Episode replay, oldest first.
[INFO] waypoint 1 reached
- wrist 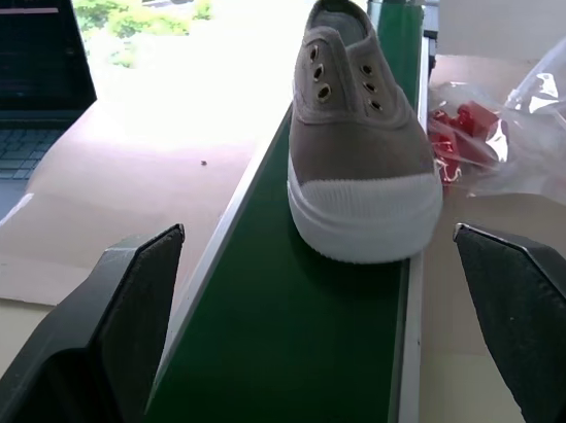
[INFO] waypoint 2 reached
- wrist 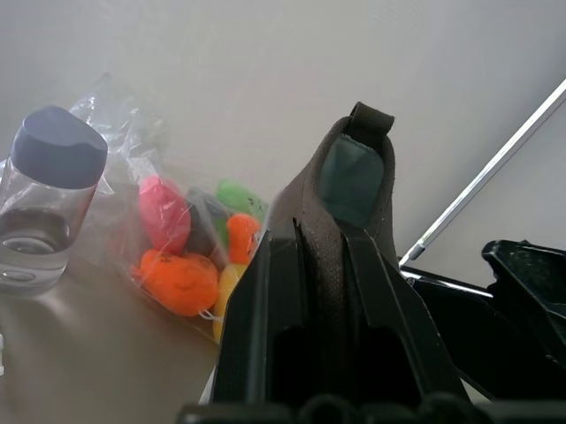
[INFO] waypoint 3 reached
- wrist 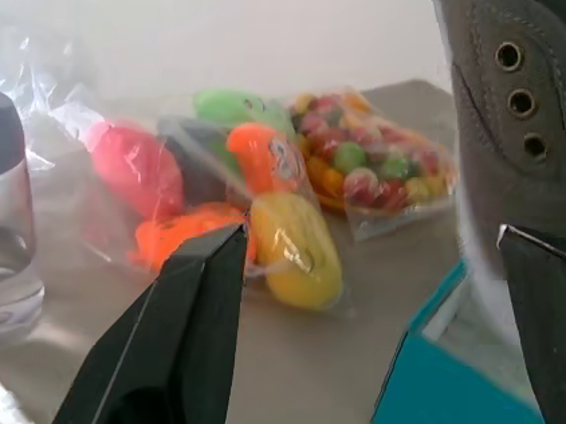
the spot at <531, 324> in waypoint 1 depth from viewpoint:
7 centimeters
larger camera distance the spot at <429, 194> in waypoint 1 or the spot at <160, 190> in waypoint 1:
The spot at <160, 190> in waypoint 1
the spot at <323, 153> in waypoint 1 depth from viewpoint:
17 centimeters
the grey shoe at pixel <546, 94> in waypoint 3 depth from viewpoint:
13 centimeters
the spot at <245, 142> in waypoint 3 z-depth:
42 centimeters
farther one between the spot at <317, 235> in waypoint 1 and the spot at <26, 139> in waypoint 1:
The spot at <26, 139> in waypoint 1
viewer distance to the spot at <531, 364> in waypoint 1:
7 centimeters
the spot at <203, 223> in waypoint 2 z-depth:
37 centimeters
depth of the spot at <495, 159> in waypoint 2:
87 centimeters
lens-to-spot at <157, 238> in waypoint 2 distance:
36 centimeters
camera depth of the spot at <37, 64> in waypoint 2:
37 centimeters
